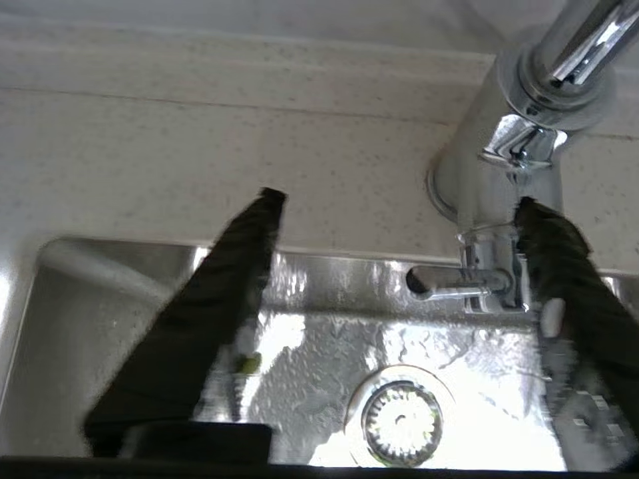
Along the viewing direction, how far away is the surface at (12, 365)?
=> Maybe 24.3cm.
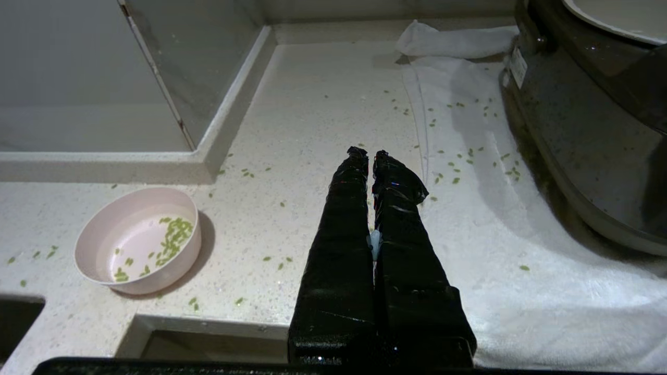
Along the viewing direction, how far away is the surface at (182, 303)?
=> Maybe 33.1cm.
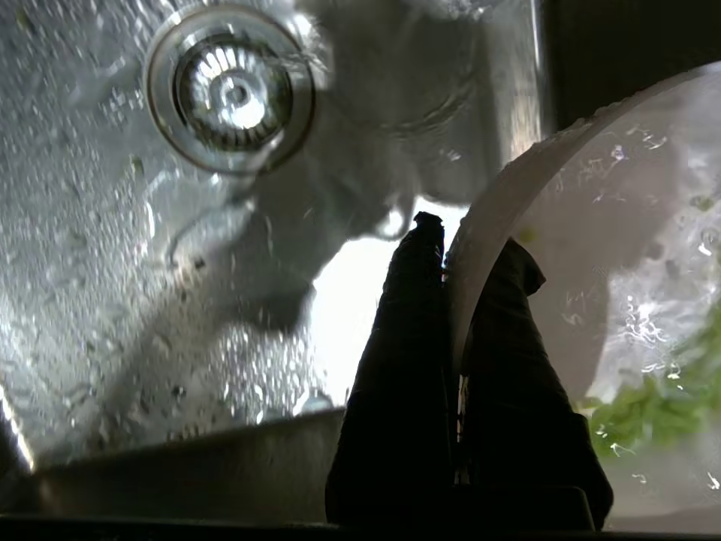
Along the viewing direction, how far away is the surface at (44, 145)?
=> Maybe 36.7cm.
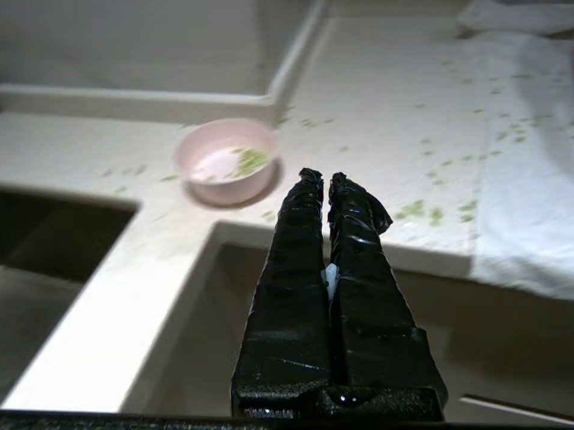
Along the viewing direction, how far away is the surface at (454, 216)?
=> Maybe 40.8cm.
